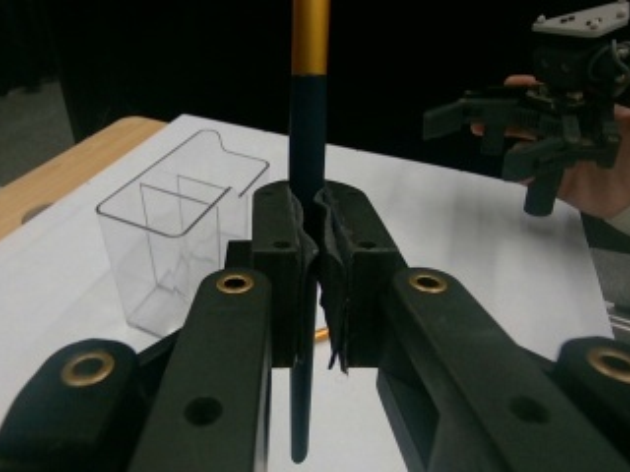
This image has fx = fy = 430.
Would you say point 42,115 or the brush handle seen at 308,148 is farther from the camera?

Point 42,115, it's more distant.

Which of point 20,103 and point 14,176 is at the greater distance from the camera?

It would be point 20,103.

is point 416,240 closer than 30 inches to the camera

yes

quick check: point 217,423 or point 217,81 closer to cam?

Going with point 217,423.

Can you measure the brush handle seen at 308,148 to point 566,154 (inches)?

10.7 inches

